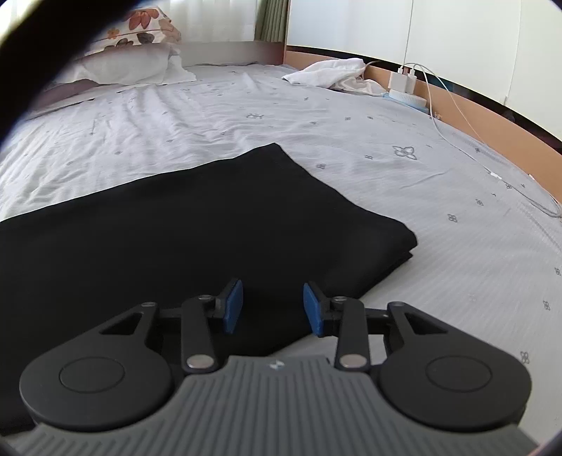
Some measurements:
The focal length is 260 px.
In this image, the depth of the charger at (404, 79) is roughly 0.654 meters.
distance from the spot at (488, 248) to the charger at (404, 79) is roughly 0.669 meters
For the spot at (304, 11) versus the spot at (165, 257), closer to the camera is the spot at (165, 257).
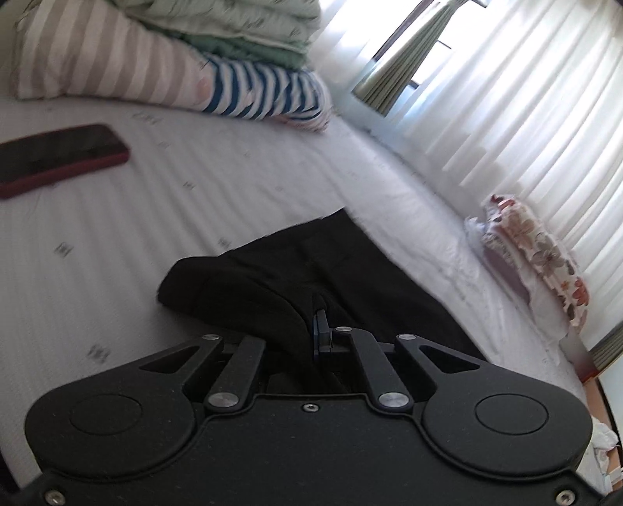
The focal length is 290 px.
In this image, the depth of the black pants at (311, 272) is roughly 0.298 meters.
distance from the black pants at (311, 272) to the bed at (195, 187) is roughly 0.159 meters
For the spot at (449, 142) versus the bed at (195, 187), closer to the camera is the bed at (195, 187).
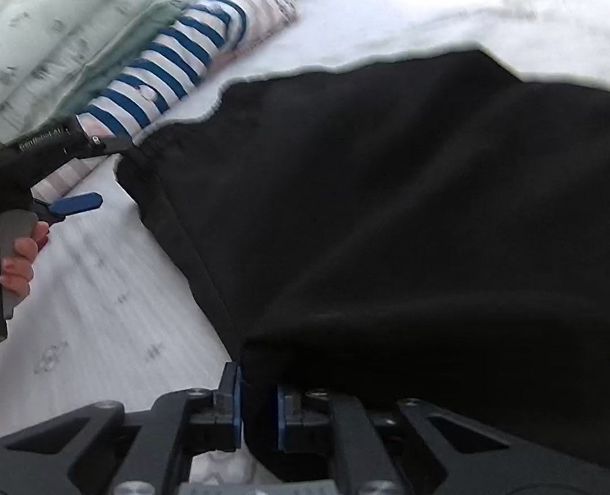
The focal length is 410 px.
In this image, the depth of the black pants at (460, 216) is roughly 0.165 meters.
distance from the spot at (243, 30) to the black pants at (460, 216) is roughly 0.780 meters
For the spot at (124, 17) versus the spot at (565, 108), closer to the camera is the spot at (565, 108).
